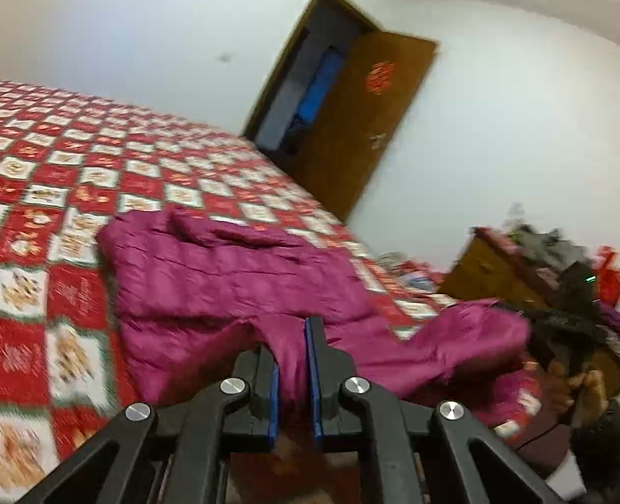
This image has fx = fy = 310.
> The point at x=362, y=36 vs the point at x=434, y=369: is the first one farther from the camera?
yes
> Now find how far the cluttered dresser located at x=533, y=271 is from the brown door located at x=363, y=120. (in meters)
1.81 meters
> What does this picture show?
It shows a bedroom-like space where a magenta garment lies on a red and white patterned cloth, with my gripper in front of it.
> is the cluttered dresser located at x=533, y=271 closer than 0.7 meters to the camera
no
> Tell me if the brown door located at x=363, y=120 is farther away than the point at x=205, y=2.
yes
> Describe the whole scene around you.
A magenta quilted garment is spread on a large cloth with a red, white and green patterned design, and my dark gripper is at the near edge. Another gripper device, with a hand on it, is at the right by one end of the garment. Behind are pale walls, an open brown door with a red decoration, and a wooden piece of furniture piled with assorted items.
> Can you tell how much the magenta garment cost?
No, I can't tell its price.
